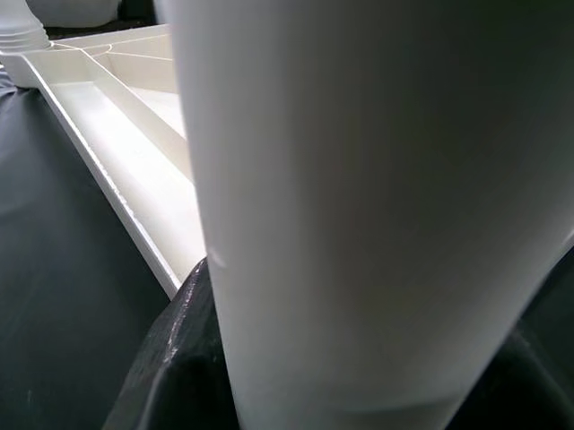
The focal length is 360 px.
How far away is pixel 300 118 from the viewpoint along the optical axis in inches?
1.79

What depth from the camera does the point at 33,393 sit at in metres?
0.13

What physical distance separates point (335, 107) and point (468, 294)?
0.04m

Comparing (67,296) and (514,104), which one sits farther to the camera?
(67,296)

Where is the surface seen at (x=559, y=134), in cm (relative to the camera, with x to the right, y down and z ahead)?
(3.0, -0.8, 4.0)

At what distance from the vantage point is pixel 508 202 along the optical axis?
0.155 feet

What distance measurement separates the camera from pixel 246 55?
0.127 feet

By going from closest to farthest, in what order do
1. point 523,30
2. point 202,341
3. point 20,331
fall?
point 523,30
point 202,341
point 20,331

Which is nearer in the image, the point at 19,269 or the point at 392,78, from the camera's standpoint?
the point at 392,78

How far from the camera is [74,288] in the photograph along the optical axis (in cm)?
17.0

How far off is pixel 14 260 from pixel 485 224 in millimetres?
214

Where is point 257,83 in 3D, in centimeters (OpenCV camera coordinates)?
(-0.3, -1.4, 3.9)

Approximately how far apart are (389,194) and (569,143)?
0.073 ft

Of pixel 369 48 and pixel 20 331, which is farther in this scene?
pixel 20 331

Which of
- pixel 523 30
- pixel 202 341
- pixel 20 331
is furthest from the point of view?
pixel 20 331

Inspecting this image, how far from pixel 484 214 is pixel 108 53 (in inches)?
15.30

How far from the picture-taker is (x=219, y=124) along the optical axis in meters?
0.05

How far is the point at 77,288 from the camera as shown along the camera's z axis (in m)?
0.17

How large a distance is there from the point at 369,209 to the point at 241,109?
0.02 metres

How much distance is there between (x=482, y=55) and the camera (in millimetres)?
38

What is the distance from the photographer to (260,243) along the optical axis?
0.172 feet

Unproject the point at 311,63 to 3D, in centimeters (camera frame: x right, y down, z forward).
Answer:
(0.3, -1.7, 4.1)
